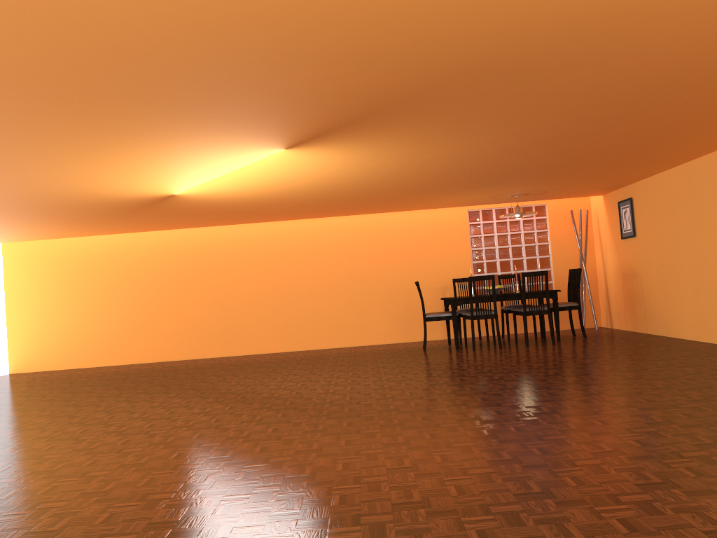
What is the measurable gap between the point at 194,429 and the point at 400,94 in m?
2.24

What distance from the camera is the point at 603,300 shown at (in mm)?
8216

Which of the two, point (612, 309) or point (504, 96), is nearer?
point (504, 96)

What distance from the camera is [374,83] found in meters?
2.95

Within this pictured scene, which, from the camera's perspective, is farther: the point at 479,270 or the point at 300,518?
the point at 479,270

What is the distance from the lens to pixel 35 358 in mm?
8345

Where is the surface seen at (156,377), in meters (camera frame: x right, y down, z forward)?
(-2.12, 1.14, 6.51)

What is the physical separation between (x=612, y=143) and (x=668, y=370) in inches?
68.6

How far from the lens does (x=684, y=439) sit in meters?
2.64

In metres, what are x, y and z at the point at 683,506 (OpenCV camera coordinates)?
(1.00, 0.73, 1.91)

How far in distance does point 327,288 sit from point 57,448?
5.13m

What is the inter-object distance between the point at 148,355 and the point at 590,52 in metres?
7.10

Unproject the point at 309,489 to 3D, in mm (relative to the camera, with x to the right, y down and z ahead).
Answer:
(-189, 842, 2373)

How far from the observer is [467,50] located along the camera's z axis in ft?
8.58

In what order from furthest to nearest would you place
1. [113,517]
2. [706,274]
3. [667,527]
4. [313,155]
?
[706,274], [313,155], [113,517], [667,527]

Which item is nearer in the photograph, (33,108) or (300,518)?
(300,518)

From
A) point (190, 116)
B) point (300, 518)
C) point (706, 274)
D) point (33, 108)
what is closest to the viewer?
point (300, 518)

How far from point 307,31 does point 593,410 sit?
242 centimetres

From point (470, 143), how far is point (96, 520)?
3290mm

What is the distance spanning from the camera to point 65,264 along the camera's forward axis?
8.39 metres

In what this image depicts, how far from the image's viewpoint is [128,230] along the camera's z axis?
25.2ft

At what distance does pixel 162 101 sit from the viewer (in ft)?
9.74

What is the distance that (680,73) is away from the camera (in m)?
3.17
